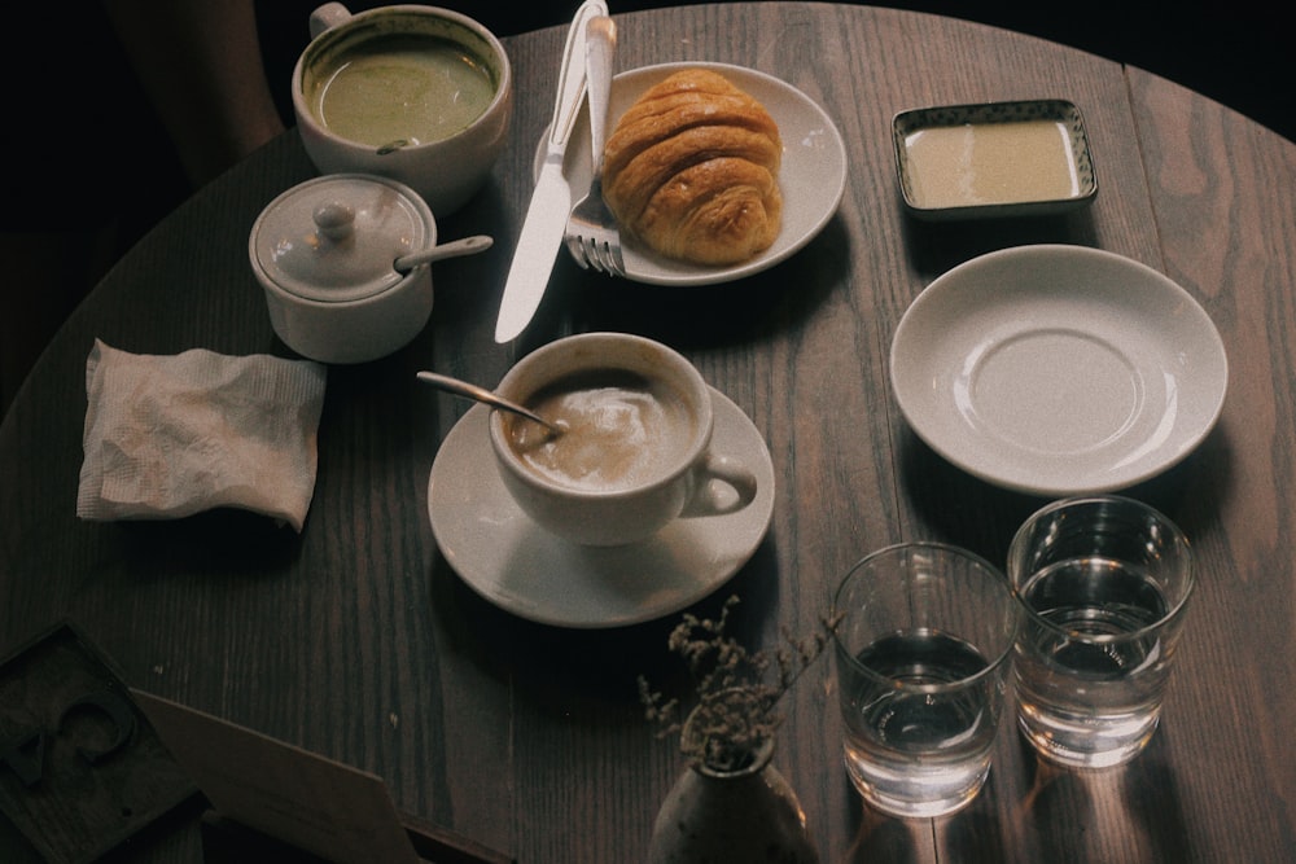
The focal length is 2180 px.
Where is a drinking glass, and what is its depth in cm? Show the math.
Pixel: (922, 675)
Endpoints: (914, 815), (929, 543)
Span in pixels = sqrt((929 - 914)^2 + (815 - 543)^2) = 272 px
Real span ≈ 11.2 cm
Distance from the camera = focal length * real span / span in pixels = 2180 * 11.2 / 272 = 89.8 cm
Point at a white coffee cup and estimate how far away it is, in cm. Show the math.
Pixel: (614, 439)
Endpoints: (498, 390), (754, 491)
Span in pixels = sqrt((754 - 498)^2 + (491 - 390)^2) = 275 px
Real span ≈ 12.1 cm
Distance from the camera = focal length * real span / span in pixels = 2180 * 12.1 / 275 = 95.9 cm
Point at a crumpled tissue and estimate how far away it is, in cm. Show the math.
Pixel: (198, 435)
Endpoints: (84, 438), (318, 428)
Span in pixels = sqrt((318 - 84)^2 + (438 - 428)^2) = 234 px
Real span ≈ 10.9 cm
Distance from the camera = focal length * real span / span in pixels = 2180 * 10.9 / 234 = 101.5 cm
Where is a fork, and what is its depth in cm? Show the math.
Pixel: (592, 207)
Endpoints: (595, 270), (600, 16)
Span in pixels = sqrt((600 - 595)^2 + (270 - 16)^2) = 254 px
Real span ≈ 13.0 cm
Distance from the camera = focal length * real span / span in pixels = 2180 * 13.0 / 254 = 111.6 cm
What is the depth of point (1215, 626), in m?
0.942
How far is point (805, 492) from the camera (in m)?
1.001
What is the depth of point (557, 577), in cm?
96.5
